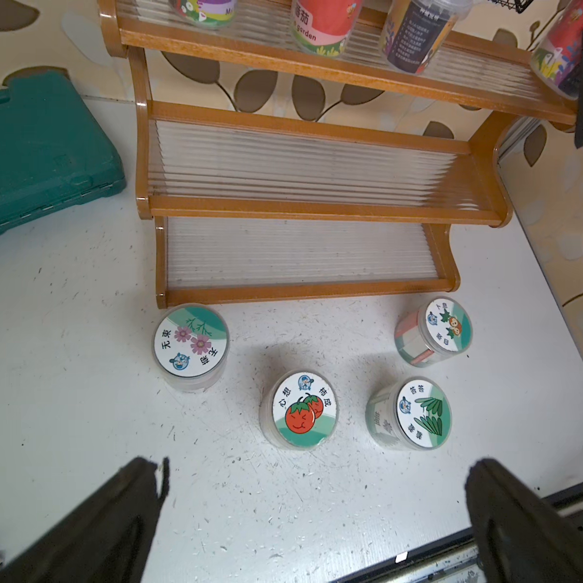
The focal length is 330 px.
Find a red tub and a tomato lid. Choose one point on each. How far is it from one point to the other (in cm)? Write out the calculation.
Red tub: at (322, 28), depth ≈ 26.8 cm
Tomato lid: at (303, 409), depth ≈ 36.6 cm
Gap across the image ≈ 32.8 cm
Depth gap = 36.6 - 26.8 = 9.8 cm
Straight-line distance = √(gap across the image² + depth gap²) = √(32.8² + 9.8²) = 34.2 cm
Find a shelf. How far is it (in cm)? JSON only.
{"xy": [305, 208], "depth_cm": 37.7}
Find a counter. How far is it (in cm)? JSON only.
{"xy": [26, 353], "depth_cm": 38.4}
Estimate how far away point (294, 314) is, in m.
0.50
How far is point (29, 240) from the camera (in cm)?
43.2
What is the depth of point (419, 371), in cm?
52.3
